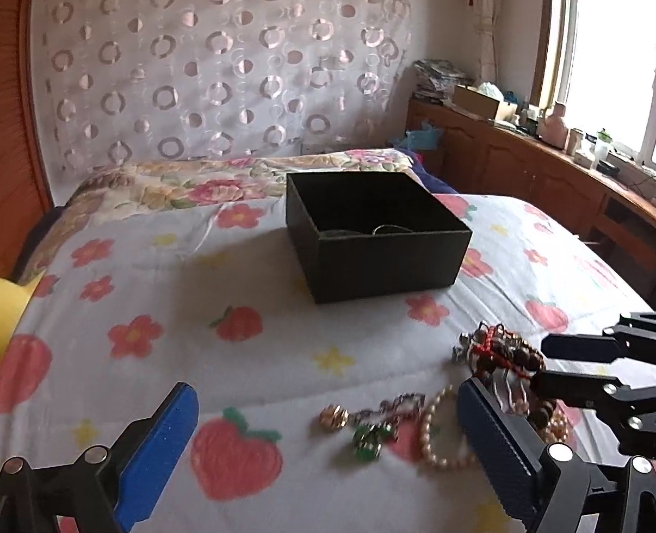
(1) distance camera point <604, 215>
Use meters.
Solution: 0.991 meters.
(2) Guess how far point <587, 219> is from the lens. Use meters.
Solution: 1.075 meters.
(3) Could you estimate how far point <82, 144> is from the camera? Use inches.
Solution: 60.4 inches.
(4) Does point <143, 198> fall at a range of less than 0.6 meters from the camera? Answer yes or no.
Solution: No.
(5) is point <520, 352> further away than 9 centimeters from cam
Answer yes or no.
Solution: Yes.
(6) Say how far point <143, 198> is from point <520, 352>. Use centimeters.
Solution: 110.3 centimeters.
